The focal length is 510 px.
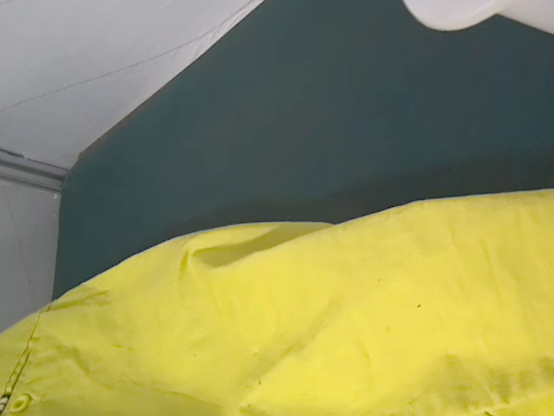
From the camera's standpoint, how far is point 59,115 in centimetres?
79.2

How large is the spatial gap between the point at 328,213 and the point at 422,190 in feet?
0.30

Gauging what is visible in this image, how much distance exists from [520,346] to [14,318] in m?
0.78

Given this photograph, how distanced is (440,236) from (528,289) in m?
0.05

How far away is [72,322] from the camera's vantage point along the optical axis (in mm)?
485

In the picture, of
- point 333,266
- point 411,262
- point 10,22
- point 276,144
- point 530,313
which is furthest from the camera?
point 10,22

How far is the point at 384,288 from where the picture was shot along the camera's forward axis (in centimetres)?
27.1

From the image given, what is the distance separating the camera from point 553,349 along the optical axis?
206 mm

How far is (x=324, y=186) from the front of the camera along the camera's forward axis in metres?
0.40

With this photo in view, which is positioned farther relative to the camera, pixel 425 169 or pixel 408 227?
pixel 425 169

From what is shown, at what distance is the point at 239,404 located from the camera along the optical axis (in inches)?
14.37

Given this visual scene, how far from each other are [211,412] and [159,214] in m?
0.29

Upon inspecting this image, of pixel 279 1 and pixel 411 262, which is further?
pixel 279 1

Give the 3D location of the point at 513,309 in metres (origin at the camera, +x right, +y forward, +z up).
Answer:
(0.111, 0.220, -0.044)

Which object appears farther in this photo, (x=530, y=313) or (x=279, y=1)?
(x=279, y=1)

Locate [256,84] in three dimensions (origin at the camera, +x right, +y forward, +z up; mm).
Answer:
(-12, 522, 107)

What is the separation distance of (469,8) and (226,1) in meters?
0.44

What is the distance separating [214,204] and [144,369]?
164 mm

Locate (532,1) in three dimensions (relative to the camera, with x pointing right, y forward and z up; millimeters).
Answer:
(100, 191, 76)

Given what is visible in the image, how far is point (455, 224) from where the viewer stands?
0.24 meters

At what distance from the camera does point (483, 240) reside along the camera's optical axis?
0.23 metres

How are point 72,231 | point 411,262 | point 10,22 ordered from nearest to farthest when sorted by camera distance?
point 411,262, point 10,22, point 72,231

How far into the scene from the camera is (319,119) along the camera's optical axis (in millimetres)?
427
